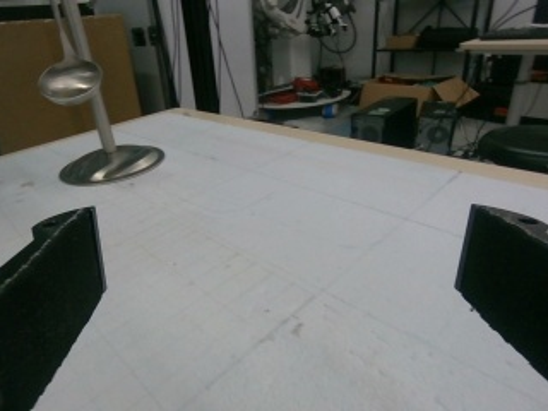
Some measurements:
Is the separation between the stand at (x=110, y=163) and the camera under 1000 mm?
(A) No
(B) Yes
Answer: B
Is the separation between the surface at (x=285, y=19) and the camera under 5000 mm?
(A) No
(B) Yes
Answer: B
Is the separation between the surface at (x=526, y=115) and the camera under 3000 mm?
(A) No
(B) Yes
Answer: B
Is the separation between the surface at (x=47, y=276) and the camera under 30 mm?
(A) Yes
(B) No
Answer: B
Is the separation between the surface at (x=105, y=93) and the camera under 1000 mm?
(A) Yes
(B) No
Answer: B
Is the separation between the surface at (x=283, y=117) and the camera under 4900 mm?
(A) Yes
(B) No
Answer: A
